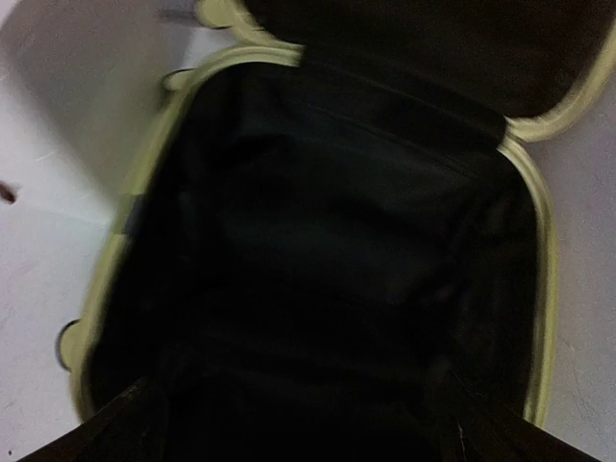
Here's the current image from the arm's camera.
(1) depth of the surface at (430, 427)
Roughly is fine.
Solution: Approx. 0.30 meters.
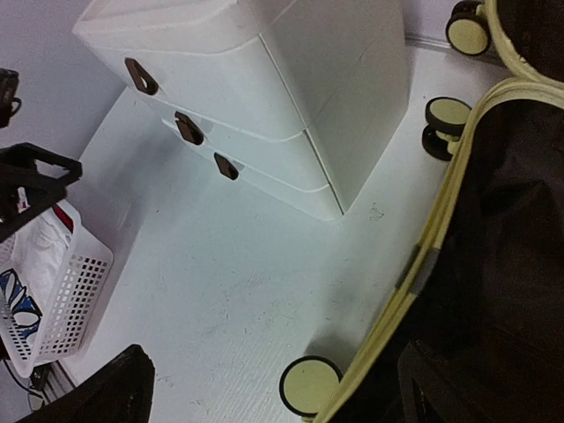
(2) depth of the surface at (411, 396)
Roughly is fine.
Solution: Approx. 0.09 meters.
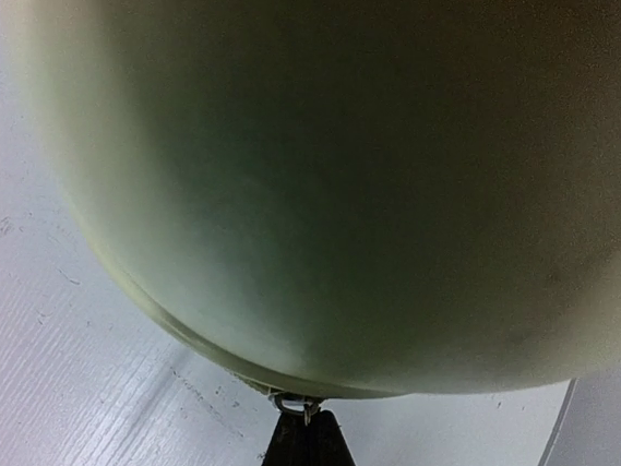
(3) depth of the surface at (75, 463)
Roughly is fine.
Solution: Approx. 0.16 meters.
